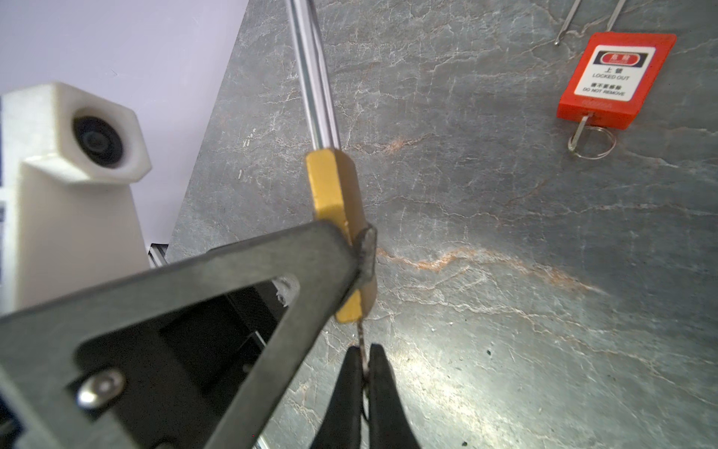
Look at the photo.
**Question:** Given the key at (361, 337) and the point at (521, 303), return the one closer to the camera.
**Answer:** The key at (361, 337).

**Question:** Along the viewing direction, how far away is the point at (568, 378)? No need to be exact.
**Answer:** 16cm.

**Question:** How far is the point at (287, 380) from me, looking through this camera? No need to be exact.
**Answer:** 6cm.

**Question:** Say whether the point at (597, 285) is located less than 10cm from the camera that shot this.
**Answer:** No.

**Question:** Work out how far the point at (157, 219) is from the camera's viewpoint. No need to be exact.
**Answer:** 53cm.

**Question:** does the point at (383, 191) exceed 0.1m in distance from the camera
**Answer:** Yes.

